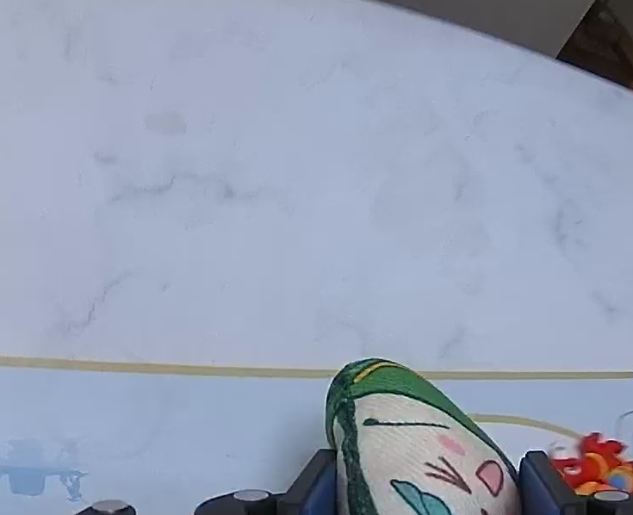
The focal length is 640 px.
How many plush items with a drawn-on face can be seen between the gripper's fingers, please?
There is one plush item between the gripper's fingers.
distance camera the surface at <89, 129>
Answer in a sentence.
The distance from the camera to the surface at <89, 129> is 29.0 cm.
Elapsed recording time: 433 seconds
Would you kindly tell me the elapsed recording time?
433 seconds
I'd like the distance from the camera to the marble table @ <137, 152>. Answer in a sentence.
The distance from the camera to the marble table @ <137, 152> is 29.1 cm.
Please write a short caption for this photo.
A plush item with a drawn-on face sits between gripper fingers at the edge of a pale marbled surface.
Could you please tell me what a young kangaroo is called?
A young kangaroo is called a joey.
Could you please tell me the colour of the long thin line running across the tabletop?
Gold or yellowish tan
